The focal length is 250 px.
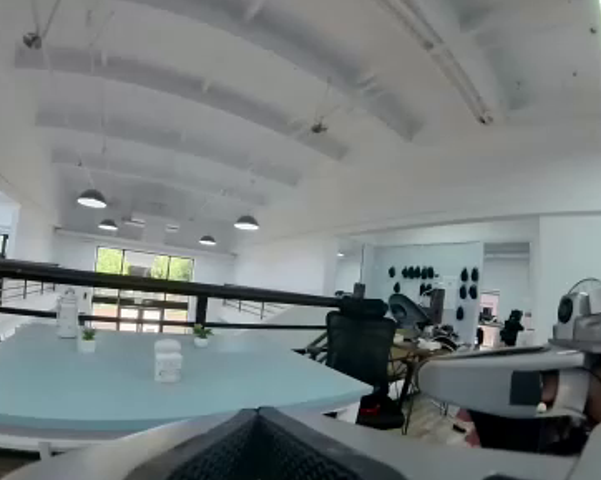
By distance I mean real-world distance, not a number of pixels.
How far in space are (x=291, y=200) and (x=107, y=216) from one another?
4.824m

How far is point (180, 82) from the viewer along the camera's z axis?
3227 mm

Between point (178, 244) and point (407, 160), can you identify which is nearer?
point (407, 160)

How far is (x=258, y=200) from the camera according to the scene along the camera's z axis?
656.7 centimetres

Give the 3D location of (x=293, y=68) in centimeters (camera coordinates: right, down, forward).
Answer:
(-2.9, -221.6, 306.2)

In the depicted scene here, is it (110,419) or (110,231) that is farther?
(110,231)

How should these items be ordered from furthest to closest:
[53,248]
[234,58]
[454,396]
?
1. [53,248]
2. [234,58]
3. [454,396]

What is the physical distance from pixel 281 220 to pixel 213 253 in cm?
231.7

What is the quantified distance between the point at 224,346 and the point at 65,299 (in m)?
0.708

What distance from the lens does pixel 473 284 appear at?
457.2 centimetres

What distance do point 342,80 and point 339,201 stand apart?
7.755 feet

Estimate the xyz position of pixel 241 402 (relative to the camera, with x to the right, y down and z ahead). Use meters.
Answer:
(-0.134, 0.395, 0.516)

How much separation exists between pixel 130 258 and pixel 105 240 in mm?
848

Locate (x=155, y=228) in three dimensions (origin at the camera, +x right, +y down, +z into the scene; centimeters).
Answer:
(-384.9, -43.0, 608.1)

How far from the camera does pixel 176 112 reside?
3.809 meters

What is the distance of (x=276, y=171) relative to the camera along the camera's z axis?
5.740m

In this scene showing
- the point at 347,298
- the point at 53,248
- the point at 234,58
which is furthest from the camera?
the point at 53,248

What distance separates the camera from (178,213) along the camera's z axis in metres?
6.504

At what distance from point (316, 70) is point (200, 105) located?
1966mm

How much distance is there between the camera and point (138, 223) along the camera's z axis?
5885 mm

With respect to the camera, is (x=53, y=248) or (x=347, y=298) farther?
(x=53, y=248)

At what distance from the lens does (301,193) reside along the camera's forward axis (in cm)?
588.9

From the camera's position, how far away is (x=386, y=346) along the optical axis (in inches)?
66.46
